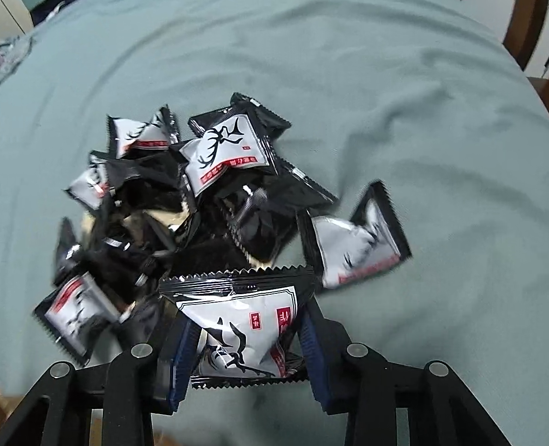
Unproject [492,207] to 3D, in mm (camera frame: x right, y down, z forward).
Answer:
(172, -12, 175)

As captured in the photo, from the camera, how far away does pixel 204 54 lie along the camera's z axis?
270mm

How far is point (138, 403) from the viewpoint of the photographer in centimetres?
5.5

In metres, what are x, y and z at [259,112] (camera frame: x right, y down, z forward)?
(-0.010, -0.083, 0.203)

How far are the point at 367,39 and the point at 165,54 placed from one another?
9.25 inches

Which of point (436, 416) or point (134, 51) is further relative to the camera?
point (134, 51)

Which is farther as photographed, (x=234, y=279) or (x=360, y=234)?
(x=360, y=234)

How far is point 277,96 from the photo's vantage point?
0.760 ft

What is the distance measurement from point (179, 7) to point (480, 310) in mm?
529

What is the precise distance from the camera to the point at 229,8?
12.34 inches

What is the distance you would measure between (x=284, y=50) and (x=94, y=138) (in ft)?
0.71

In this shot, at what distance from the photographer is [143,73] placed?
272 mm

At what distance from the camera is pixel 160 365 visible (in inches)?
2.79

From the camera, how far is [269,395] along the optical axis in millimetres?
150

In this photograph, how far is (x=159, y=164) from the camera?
0.628 feet

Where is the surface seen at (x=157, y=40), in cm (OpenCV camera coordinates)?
(-15.0, -24.5, 29.9)

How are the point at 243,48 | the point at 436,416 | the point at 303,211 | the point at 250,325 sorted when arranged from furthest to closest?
the point at 243,48 > the point at 303,211 > the point at 250,325 > the point at 436,416

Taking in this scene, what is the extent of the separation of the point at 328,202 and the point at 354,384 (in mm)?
127

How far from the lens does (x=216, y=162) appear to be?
16.4cm

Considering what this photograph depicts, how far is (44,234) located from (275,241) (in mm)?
217

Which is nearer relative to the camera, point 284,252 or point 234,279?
point 234,279

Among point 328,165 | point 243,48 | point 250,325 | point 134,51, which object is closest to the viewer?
point 250,325

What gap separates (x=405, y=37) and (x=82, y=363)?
1.452 feet
